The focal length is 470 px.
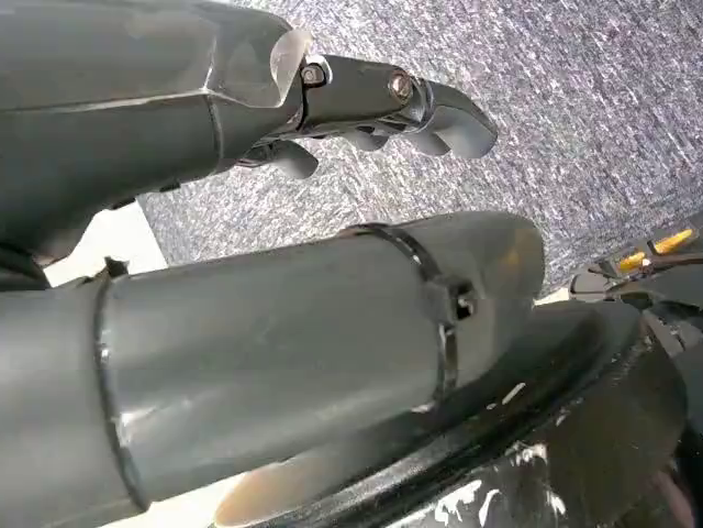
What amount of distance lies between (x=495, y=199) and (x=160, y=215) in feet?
2.62

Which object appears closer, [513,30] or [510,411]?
[510,411]

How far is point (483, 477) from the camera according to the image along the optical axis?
6.4cm

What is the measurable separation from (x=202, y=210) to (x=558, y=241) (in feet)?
2.35

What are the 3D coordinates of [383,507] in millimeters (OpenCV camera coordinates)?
(5, 36, 68)

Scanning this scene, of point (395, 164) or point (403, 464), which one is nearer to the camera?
point (403, 464)

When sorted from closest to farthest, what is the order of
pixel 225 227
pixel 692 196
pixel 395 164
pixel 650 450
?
pixel 650 450
pixel 692 196
pixel 395 164
pixel 225 227

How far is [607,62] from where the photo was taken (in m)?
0.48

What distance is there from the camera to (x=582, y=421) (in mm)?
68

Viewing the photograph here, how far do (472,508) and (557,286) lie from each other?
0.56 meters

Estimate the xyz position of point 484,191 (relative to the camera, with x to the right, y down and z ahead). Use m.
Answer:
(0.173, -0.093, 0.602)

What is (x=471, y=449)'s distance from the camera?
0.222 feet

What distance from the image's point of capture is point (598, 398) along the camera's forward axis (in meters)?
0.07

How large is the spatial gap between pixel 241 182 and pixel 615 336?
0.87 meters

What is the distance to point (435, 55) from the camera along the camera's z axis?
60.9cm

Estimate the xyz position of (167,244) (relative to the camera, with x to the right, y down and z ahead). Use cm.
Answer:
(-42.4, -4.4, 110.8)

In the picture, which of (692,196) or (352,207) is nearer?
(692,196)

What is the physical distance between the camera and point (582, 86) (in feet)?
1.66

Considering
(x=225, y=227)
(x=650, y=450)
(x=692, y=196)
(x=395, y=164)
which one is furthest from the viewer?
(x=225, y=227)

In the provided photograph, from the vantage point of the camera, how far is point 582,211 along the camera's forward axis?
53.1 centimetres

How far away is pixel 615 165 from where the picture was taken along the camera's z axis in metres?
0.50

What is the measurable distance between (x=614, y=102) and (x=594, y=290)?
0.677 feet
